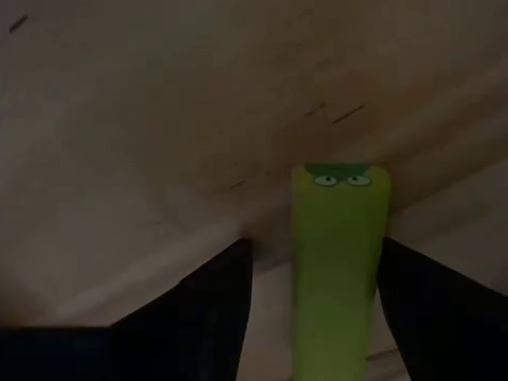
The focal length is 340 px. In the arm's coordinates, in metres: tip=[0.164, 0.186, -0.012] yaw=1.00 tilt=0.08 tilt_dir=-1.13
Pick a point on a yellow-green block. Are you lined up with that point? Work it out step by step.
Yellow-green block: at (336, 276)
Spot straight below the gripper: (314, 253)
Offset right in the image ≈ 0.005 m
Offset up in the image ≈ 0.001 m
Image right, in the arm's axes = (cos(yaw), sin(yaw)) = (cos(1.00), sin(1.00)) = (0.540, 0.841)
Image up, in the arm's axes = (-sin(yaw), cos(yaw)) = (-0.841, 0.540)
Move = offset right × image right + offset up × image up = 0.005 × (0.540, 0.841) + 0.001 × (-0.841, 0.540) = (0.002, 0.005) m
Target = tip + move = (0.164, 0.186) + (0.002, 0.005) = (0.166, 0.191) m
Distance to move = √(0.002² + 0.005²) = 0.005 m
Lined up (within 0.02 m)? 0.005 < 0.02, so yes
